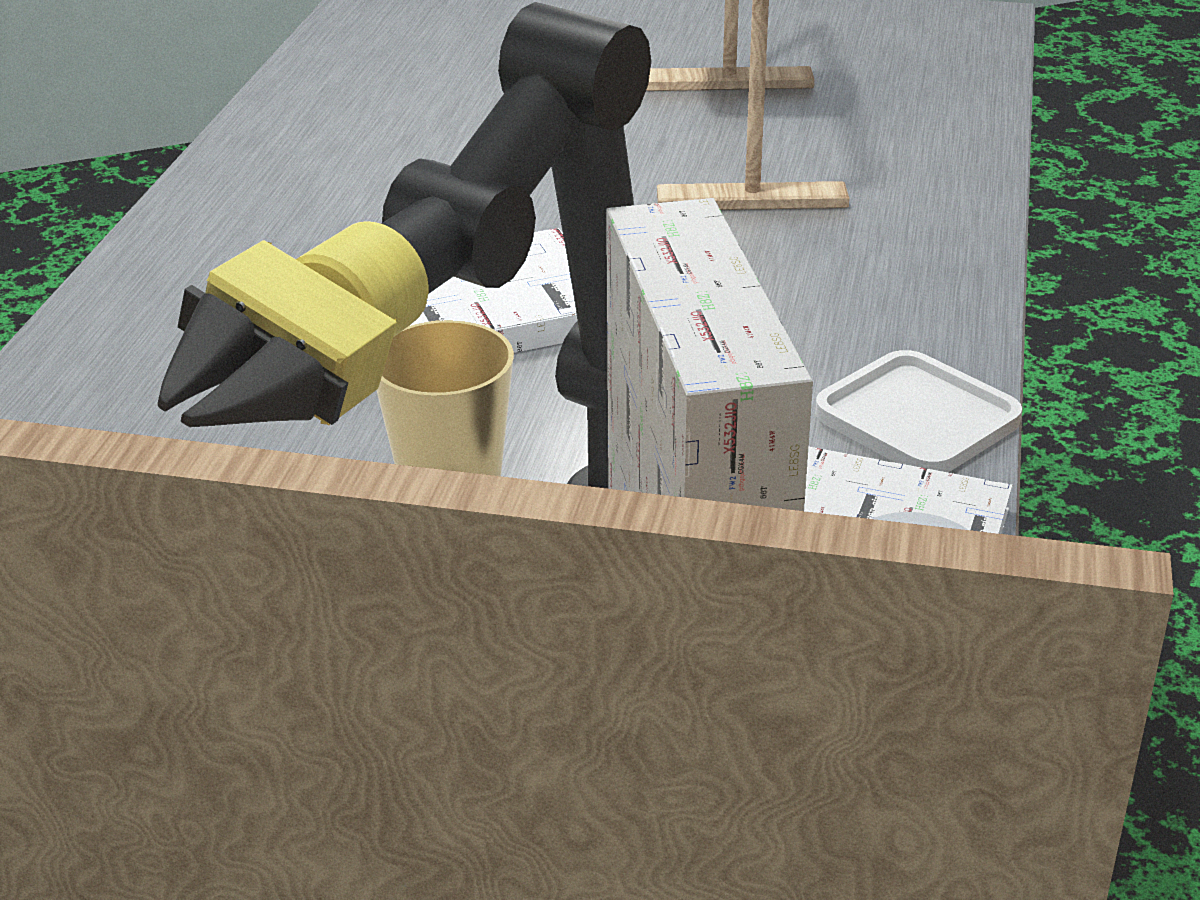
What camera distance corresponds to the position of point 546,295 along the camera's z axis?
4.473ft

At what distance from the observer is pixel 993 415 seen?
1.26 m

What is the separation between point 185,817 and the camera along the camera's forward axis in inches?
26.56

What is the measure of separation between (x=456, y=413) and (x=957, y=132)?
0.73 m

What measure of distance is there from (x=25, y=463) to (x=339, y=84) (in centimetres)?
121.5

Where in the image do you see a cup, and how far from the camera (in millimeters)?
(447, 417), 1106 millimeters

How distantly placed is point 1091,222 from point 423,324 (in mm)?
2375

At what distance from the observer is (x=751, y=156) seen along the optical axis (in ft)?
4.95

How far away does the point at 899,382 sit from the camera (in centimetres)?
129.6

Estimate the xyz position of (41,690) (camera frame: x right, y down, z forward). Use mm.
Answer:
(-201, 86, 652)

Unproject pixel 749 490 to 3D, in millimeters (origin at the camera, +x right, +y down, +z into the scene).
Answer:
(67, 18, 813)

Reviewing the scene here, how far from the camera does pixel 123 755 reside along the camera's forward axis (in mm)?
662

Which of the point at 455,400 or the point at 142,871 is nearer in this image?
the point at 142,871

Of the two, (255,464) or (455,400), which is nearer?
(255,464)

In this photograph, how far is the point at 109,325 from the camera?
1.38 metres

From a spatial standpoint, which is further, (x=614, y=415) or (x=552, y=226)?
(x=552, y=226)

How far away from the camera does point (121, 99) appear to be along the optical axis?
3508 millimetres

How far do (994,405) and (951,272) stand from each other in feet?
0.65
